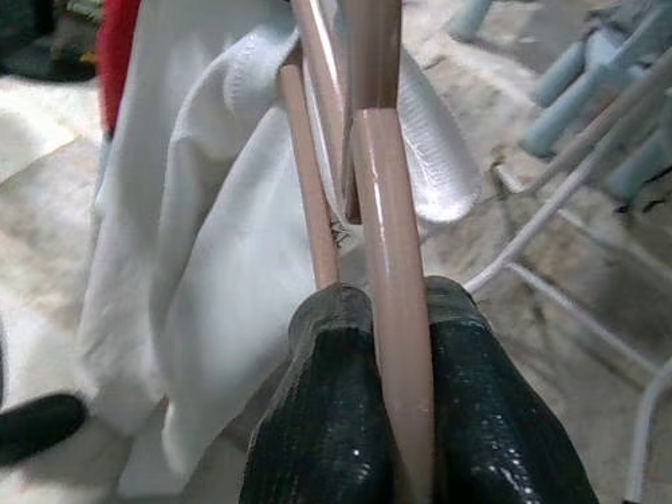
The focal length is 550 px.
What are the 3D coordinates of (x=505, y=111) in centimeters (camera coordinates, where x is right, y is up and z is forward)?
(41.9, 34.8, 136.0)

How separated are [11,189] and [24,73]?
0.252 metres

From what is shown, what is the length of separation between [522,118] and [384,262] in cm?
141.6

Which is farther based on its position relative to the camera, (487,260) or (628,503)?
(487,260)

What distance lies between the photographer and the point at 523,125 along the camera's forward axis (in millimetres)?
1352

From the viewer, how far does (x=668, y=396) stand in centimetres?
101.4

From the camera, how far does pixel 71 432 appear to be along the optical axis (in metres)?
0.717

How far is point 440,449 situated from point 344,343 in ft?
0.055

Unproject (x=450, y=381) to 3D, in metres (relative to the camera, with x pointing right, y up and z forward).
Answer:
(0.013, -0.015, 0.063)

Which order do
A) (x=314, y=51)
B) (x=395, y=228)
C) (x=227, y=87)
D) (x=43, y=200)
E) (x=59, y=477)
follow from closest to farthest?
(x=395, y=228) < (x=314, y=51) < (x=227, y=87) < (x=59, y=477) < (x=43, y=200)

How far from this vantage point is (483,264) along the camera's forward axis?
3.502ft

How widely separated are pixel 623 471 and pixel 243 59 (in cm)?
97.1

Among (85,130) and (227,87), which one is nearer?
(227,87)

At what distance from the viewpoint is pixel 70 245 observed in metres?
0.873

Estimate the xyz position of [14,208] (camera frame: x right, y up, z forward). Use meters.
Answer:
(-0.517, 0.070, 0.882)

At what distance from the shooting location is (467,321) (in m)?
0.072

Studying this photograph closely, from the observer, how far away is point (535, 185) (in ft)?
3.220

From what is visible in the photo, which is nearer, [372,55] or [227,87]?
[372,55]

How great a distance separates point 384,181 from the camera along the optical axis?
6.9cm

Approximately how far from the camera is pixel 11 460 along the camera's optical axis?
0.673 m

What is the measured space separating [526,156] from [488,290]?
42.5cm

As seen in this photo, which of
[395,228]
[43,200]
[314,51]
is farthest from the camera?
[43,200]

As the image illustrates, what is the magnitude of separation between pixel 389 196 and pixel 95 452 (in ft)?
2.547
